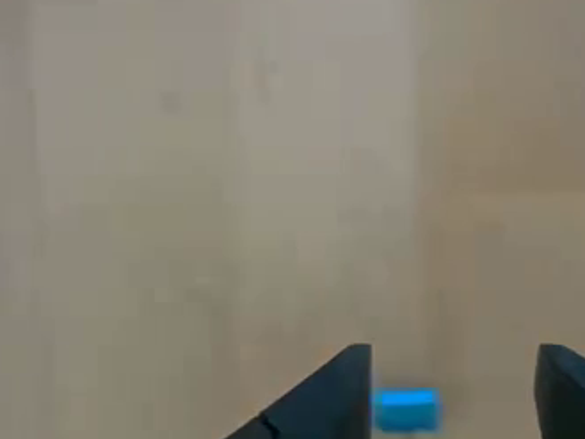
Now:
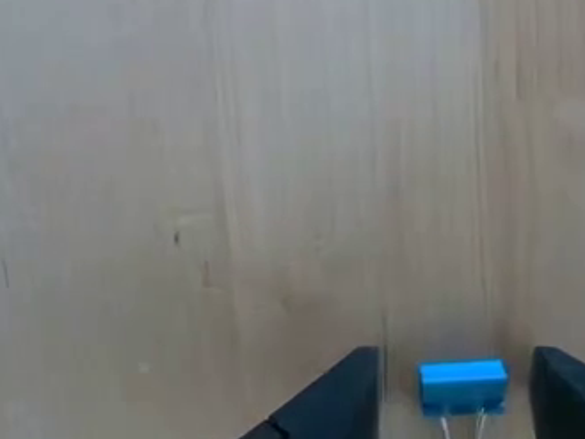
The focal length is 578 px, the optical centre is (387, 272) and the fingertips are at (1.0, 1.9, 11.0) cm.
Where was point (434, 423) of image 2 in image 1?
out of view
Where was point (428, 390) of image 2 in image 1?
[380, 411]
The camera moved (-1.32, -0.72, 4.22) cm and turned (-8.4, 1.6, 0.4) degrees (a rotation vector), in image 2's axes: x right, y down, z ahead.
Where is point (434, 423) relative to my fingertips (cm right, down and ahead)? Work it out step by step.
In image 1: out of view, so can't triangulate
Estimated depth ≈ 11.0 cm
Right of the camera = (x − centre x) × depth / focal length = (434 − 387) × 11.0 / 578 = 0.9 cm
Down from the camera = (y − centre y) × depth / focal length = (423 − 272) × 11.0 / 578 = 2.9 cm
Offset = (right, down, depth) − fingertips = (0.9, 2.9, 11.0) − (1.0, 1.9, 11.0) = (-0.1, 1.0, 0.0) cm
Between the fingers? yes
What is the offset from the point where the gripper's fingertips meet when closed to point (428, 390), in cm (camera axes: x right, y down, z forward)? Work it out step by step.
In image 1: (380, 411)
Lens distortion: small
Without the rotation = (380, 411) rotated by (8.4, -1.6, -0.4) degrees = (365, 324)
Disparity in y = 324 − 390 = -66 px
Pixels from centre = 324 − 272 = 52 px
Depth = (focal length × move down − pixels from centre × move ahead) / disparity = (578 × (-0.72) − 52 × 4.22) / (-66) = (-416.16 − 219.44) / (-66) = -635.6 / (-66) = 9.6 cm
Right of the camera = (x − centre x) × depth / focal length = (428 − 387) × 9.6 / 578 = 0.7 cm
Down from the camera = (y − centre y) × depth / focal length = (390 − 272) × 9.6 / 578 = 2.0 cm
Offset = (right, down, depth) − fingertips = (0.7, 2.0, 9.6) − (1.0, 1.9, 11.0) = (-0.3, 0.1, -1.4) cm
Between the fingers? yes
